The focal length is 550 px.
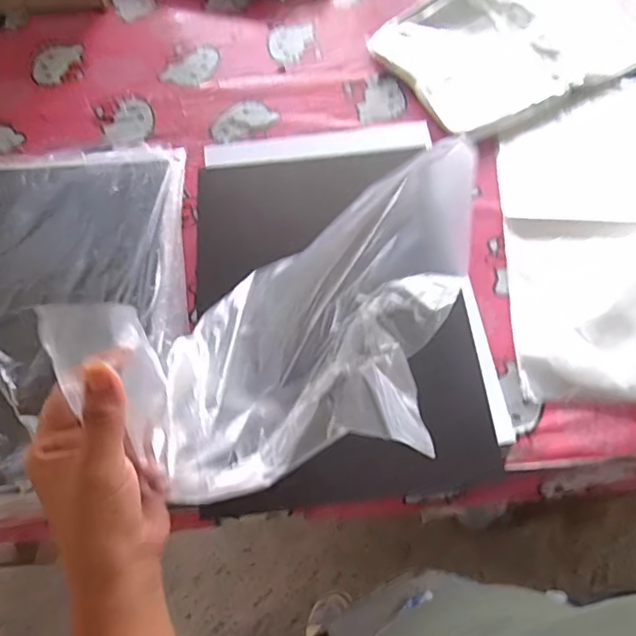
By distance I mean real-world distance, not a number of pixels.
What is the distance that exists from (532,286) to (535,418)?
0.462ft

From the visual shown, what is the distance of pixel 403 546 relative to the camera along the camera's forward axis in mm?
1213

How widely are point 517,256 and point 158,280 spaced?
376 mm

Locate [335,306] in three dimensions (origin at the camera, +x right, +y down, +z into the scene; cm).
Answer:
(1.3, -0.7, 40.7)

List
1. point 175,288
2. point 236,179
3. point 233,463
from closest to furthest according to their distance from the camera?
point 233,463
point 175,288
point 236,179

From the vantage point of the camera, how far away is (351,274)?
0.394 m

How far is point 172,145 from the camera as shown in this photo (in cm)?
69.6

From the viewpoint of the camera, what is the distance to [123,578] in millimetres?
287

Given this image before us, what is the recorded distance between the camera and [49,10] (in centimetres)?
84.5

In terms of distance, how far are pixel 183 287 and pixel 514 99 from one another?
0.456 metres

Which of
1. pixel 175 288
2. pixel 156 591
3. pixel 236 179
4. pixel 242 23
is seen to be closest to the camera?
pixel 156 591

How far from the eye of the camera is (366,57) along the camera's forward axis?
0.760 metres

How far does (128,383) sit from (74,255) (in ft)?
1.124

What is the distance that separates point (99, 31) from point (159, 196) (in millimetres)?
361

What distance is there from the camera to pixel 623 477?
1.630 feet

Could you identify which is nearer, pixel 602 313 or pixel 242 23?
pixel 602 313

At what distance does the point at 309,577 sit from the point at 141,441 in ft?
3.440

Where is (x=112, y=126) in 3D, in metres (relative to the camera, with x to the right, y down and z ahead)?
(-0.259, -0.240, 0.730)

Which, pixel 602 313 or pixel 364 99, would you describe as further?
pixel 364 99

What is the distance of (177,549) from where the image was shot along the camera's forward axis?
50.38 inches

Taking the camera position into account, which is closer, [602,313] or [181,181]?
[602,313]

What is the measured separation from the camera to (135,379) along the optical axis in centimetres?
30.9

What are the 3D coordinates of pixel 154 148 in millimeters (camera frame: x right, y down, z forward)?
(-194, -200, 683)
